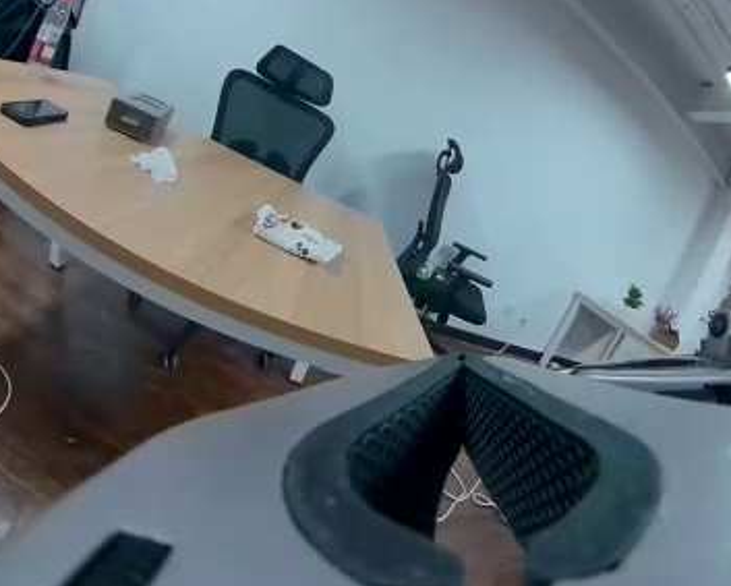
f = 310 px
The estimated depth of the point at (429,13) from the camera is 1.35 meters.
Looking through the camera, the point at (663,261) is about 2.34 meters away.
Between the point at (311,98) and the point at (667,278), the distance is 3.83 meters.
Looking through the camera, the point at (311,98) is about 1.27 meters away.
